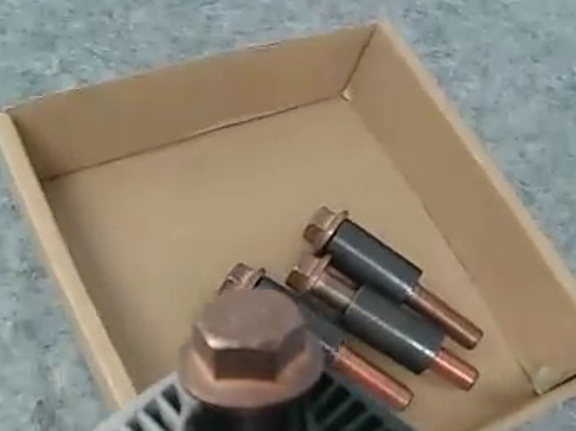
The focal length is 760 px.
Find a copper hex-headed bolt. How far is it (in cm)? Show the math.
Pixel: (357, 251)
Edge pixels: (312, 219), (476, 343)
Apparent size = sqrt((476 - 312)^2 + (343 - 219)^2) = 206 px
Actual size ≈ 7.5 cm
Distance = focal length * actual size / apparent size = 760 * 7.5 / 206 = 27.7 cm
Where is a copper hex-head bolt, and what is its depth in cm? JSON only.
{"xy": [250, 356], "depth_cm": 10.5}
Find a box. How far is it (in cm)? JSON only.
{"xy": [155, 179], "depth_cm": 29.3}
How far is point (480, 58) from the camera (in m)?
0.375
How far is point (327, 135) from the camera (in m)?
0.325
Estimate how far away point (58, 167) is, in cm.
27.9
